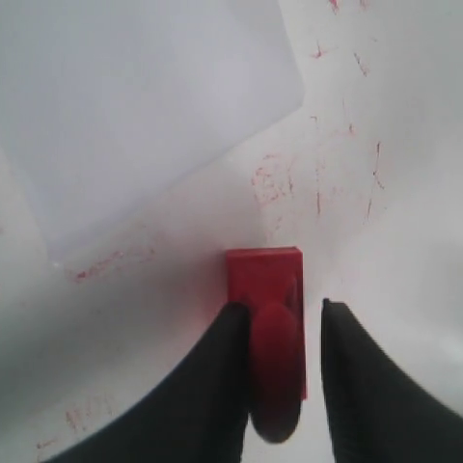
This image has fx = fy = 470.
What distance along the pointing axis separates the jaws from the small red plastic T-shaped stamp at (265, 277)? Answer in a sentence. The along-axis distance from the fingertips to the small red plastic T-shaped stamp at (265, 277) works out to 0.010 meters.
